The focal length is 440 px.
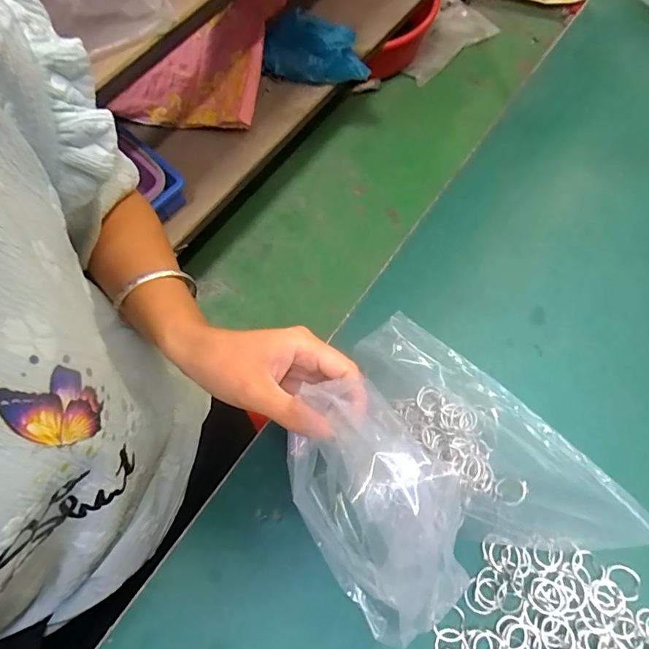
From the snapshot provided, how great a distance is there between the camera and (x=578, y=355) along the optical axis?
0.358 metres

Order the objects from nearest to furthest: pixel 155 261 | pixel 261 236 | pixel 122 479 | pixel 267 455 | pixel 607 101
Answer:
pixel 122 479 < pixel 267 455 < pixel 155 261 < pixel 607 101 < pixel 261 236

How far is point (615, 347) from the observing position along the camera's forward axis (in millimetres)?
358

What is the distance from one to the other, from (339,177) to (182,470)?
3.372ft

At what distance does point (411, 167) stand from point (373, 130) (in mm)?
160

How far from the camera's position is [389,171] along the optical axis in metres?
1.280

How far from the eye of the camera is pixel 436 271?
1.274ft

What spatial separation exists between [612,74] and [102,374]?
0.556m

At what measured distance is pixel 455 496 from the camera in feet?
0.978

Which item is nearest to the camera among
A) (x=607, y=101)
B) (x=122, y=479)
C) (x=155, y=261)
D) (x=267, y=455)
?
(x=122, y=479)

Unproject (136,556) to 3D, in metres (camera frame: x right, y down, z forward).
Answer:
(-0.159, 0.197, 0.377)

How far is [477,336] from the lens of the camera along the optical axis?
36.8cm

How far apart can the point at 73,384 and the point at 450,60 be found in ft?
5.056

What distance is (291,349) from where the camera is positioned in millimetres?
277

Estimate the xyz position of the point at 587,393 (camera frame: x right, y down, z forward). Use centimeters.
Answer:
(21.0, 5.5, 34.9)

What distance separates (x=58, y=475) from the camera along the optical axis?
0.220 meters

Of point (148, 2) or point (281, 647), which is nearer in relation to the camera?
point (281, 647)

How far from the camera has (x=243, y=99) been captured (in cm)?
104.9

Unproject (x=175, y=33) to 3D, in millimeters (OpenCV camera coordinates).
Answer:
(-226, -443, 680)

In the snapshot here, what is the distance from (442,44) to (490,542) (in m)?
1.511

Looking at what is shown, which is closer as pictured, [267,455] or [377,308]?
[267,455]

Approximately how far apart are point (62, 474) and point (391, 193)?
1.175m

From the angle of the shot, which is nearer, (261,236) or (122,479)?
(122,479)
